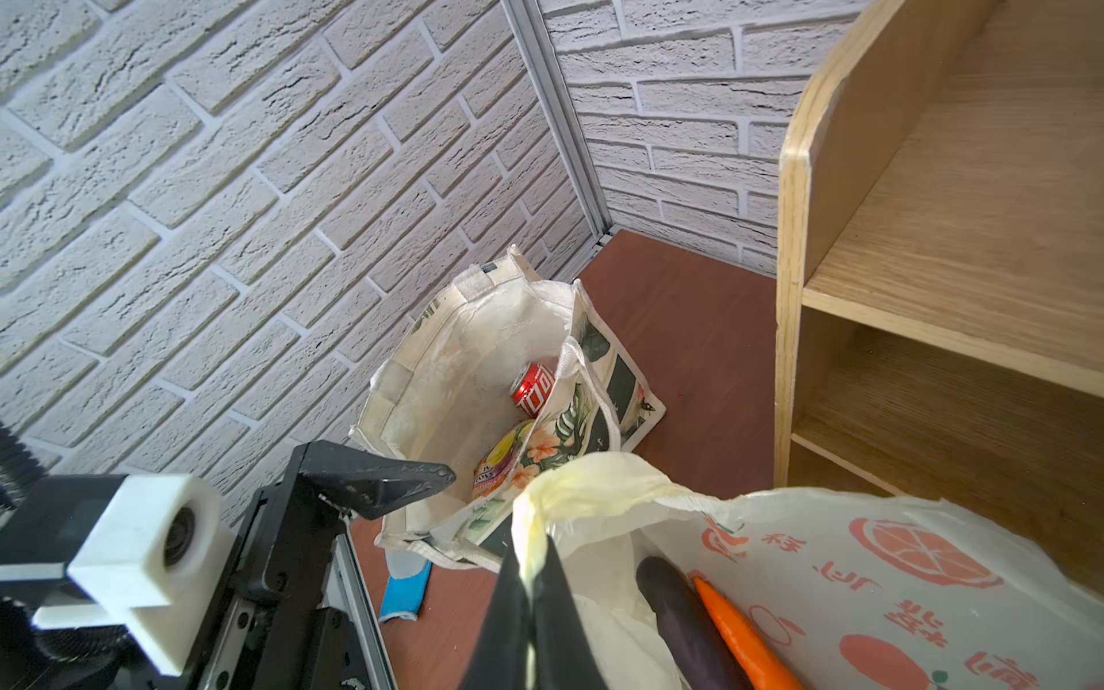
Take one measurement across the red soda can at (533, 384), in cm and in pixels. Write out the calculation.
Physical size ≈ 5.9 cm
Edge pixels: (519, 407), (545, 367)
Apparent size = sqrt((545 - 519)^2 + (407 - 367)^2) = 48 px
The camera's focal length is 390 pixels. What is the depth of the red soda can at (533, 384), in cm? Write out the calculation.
Distance = focal length * physical size / apparent size = 390 * 5.9 / 48 = 47.9 cm
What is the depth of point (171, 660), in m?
0.147
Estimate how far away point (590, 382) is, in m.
0.339
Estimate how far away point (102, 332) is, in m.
0.437
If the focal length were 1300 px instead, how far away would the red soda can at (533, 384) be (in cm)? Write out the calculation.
Distance = focal length * physical size / apparent size = 1300 * 5.9 / 48 = 159.8 cm
